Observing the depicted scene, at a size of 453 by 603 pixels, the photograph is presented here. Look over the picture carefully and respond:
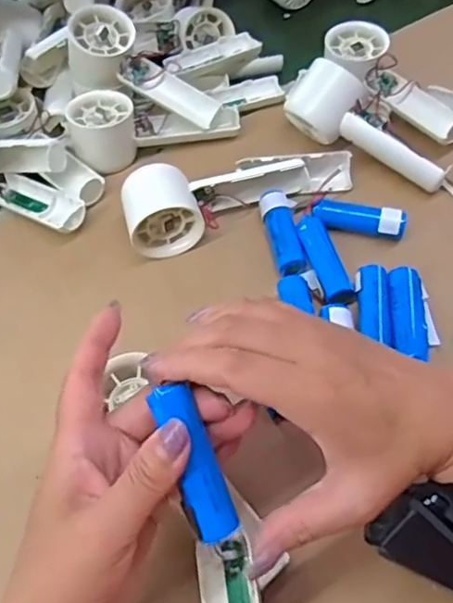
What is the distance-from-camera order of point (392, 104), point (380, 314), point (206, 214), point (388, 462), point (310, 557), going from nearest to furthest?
point (388, 462)
point (310, 557)
point (380, 314)
point (206, 214)
point (392, 104)

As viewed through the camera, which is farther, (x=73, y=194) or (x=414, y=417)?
(x=73, y=194)

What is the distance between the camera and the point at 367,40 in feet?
1.798

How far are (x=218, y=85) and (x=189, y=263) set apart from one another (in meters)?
0.216

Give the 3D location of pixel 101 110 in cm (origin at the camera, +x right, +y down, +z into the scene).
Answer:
(-11.0, -16.8, 52.8)

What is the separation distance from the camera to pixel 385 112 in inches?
21.33

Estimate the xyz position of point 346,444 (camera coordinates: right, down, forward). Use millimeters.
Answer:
(54, 63, 288)

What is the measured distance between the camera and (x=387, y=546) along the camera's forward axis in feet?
1.035

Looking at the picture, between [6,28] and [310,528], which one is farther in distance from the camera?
[6,28]

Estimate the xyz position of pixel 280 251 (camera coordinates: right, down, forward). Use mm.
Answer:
(41, -39, 473)

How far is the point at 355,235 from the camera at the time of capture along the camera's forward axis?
48.7 cm

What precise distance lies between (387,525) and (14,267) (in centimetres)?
33.8

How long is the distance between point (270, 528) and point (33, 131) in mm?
410

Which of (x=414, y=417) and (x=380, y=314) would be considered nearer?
(x=414, y=417)

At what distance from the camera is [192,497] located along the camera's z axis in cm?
29.7

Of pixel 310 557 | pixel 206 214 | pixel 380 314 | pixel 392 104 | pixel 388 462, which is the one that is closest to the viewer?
pixel 388 462

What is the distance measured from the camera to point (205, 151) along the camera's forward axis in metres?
0.563

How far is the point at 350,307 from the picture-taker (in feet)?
1.465

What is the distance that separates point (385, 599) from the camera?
359 mm

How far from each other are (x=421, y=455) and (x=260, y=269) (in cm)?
21.2

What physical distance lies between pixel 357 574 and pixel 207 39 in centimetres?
48.6

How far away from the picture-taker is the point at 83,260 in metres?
0.495

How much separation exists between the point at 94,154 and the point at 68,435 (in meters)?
0.295
